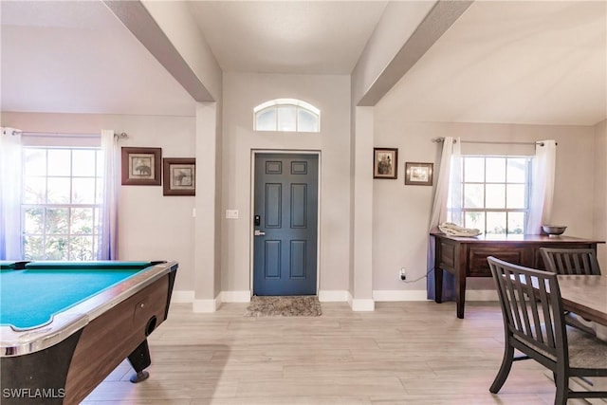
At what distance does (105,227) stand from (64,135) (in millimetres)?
1294

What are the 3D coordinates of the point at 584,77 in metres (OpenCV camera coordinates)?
(3.15, -1.40, 3.05)

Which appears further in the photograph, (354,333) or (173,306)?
(173,306)

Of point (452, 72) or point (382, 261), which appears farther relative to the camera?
point (382, 261)

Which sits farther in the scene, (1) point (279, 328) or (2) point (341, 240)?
(2) point (341, 240)

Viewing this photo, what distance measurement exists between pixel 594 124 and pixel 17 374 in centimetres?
601

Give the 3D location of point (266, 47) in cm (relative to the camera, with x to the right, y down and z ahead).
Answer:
(-41, -168, 296)

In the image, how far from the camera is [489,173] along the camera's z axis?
385 centimetres

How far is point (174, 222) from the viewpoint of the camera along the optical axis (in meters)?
3.57

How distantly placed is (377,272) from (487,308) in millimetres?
1365

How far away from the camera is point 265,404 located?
5.73 ft

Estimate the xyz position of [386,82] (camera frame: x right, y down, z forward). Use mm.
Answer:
(787, -1143, 2588)

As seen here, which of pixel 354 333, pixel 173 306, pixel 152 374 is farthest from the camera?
pixel 173 306

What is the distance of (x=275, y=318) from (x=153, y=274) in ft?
5.29

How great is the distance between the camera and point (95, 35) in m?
2.64

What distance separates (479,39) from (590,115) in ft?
8.00

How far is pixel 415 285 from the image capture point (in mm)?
3654

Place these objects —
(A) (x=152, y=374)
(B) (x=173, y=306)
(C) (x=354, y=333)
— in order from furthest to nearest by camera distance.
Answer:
(B) (x=173, y=306) > (C) (x=354, y=333) > (A) (x=152, y=374)

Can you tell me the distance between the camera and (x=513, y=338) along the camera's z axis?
5.90 feet

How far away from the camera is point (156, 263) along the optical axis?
213 cm

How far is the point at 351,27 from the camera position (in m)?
2.62

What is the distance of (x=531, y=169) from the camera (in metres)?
3.85

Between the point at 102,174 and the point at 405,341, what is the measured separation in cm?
391
